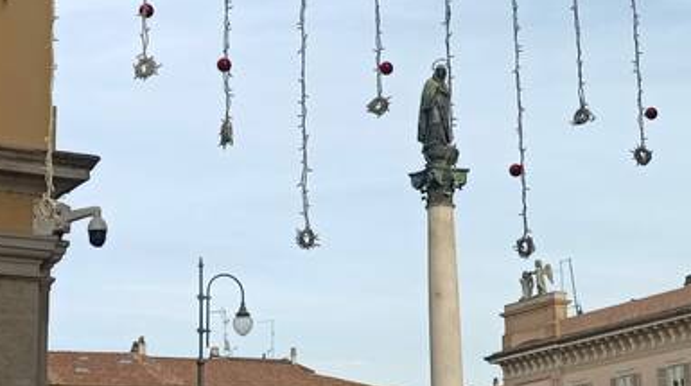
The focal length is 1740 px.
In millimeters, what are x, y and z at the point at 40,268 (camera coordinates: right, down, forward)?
(-2066, 510, 11871)

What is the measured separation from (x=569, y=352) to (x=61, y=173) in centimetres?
5042

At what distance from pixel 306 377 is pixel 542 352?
1149 centimetres

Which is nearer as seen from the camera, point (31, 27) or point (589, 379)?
point (31, 27)

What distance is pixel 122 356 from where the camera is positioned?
228 feet

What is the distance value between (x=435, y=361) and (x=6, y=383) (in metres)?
24.0

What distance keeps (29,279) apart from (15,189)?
2.07 ft

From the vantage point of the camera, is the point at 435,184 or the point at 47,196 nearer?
the point at 47,196

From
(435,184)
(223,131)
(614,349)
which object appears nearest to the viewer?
(223,131)

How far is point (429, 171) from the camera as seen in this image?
36648mm

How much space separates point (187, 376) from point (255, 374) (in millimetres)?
2692

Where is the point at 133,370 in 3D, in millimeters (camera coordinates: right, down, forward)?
(-8120, 6814, 67214)

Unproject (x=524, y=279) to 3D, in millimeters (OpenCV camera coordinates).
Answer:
(6818, 3274, 65903)

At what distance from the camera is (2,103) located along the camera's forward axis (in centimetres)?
1207

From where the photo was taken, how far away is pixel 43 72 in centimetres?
1235

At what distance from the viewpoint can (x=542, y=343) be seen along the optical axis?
62.3 meters

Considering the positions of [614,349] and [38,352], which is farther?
[614,349]

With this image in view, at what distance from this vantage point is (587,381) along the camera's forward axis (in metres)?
60.3

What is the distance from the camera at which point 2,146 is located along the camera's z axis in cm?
1183

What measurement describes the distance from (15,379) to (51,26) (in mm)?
2604

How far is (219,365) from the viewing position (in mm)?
69417

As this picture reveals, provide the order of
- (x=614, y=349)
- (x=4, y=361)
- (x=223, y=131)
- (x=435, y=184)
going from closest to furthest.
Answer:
(x=4, y=361), (x=223, y=131), (x=435, y=184), (x=614, y=349)

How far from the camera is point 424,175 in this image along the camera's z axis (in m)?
36.7
